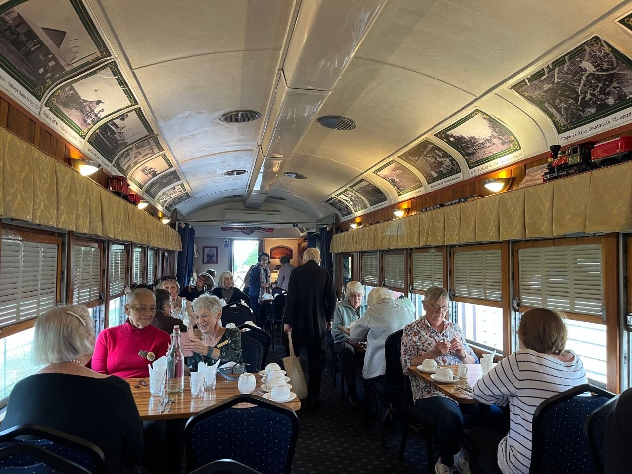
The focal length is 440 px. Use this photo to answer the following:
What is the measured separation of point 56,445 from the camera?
5.22 feet

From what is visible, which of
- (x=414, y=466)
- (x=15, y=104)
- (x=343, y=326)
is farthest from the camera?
(x=343, y=326)

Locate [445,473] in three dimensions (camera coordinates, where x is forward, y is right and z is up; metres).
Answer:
(2.96, 0.88, -1.61)

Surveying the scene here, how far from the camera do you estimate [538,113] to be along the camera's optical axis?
3795 mm

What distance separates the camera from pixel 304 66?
11.0 ft

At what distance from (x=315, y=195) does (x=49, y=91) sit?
7539 mm

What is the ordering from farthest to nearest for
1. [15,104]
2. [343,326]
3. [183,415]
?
1. [343,326]
2. [15,104]
3. [183,415]

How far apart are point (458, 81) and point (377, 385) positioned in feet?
9.31

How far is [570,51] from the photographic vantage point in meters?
3.05

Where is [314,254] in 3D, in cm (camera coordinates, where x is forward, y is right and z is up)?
(506, -2, -20)

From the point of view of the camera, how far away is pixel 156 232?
314 inches

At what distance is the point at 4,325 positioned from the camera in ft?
10.1

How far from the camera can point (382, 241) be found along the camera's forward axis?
7895 millimetres

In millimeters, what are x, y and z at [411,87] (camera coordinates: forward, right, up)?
(4102, 895, 1411)

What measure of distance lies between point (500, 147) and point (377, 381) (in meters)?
2.71

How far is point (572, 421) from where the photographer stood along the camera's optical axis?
203cm

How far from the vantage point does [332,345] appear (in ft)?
19.7

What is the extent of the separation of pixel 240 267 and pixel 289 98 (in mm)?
11857

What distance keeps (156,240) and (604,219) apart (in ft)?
23.0

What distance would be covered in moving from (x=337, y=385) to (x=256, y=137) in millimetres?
3650

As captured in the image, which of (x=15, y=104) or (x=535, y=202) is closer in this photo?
(x=15, y=104)

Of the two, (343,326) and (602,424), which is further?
(343,326)

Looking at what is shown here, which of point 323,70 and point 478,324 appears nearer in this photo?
point 323,70
